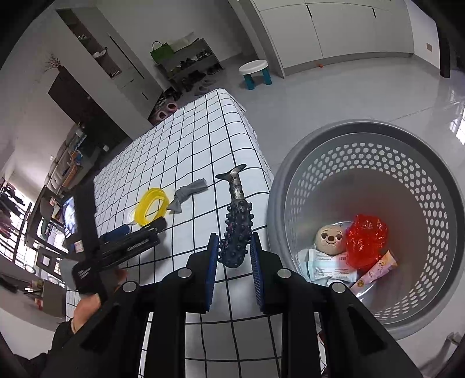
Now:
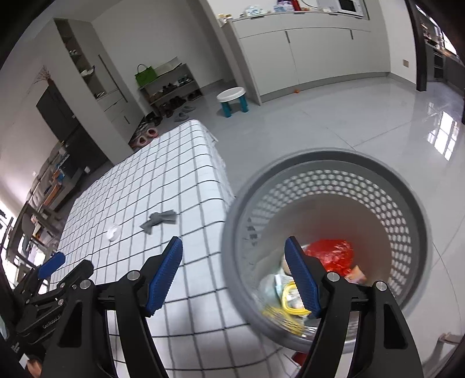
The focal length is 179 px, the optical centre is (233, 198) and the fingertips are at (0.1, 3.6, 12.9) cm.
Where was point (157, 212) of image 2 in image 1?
[186, 185]
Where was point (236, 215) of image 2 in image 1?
[283, 186]
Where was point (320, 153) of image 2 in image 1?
[364, 125]
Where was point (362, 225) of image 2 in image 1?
[399, 206]
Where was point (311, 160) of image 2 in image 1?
[355, 131]
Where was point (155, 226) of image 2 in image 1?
[185, 201]
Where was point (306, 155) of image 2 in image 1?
[351, 125]
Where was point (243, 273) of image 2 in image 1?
[291, 247]
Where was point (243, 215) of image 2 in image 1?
[290, 186]
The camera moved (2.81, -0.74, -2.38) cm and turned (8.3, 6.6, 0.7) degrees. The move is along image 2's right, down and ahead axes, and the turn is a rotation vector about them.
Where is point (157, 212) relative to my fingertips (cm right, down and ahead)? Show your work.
Same point in image 1: (186, 185)
Lens distortion: small
With the camera's turn undone = (186, 185) rotated by (-8.3, -6.6, -0.7) degrees = (163, 212)
Shift in x = 163 - 157 = 6 px, too small to triangulate
Depth: about 28.2 cm
Right of the camera: about -12.8 cm
Down from the camera: about 2.4 cm
From the fingertips = (right, down, depth) - fingertips = (-12.8, 2.4, 28.2) - (0.1, 3.6, 12.9) = (-12.9, -1.2, 15.3) cm
Between the fingers? no
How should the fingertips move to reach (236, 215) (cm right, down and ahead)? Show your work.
Same point in image 1: (283, 186)
Lens distortion: too large to triangulate
Depth: about 20.9 cm
Right of the camera = (x - centre x) * depth / focal length = (236 - 233) * 20.9 / 179 = 0.4 cm
Down from the camera = (y - centre y) * depth / focal length = (215 - 198) * 20.9 / 179 = 2.0 cm
From the fingertips = (right, down, depth) - fingertips = (0.4, 2.0, 20.9) - (0.1, 3.6, 12.9) = (0.3, -1.6, 8.0) cm
Between the fingers? no
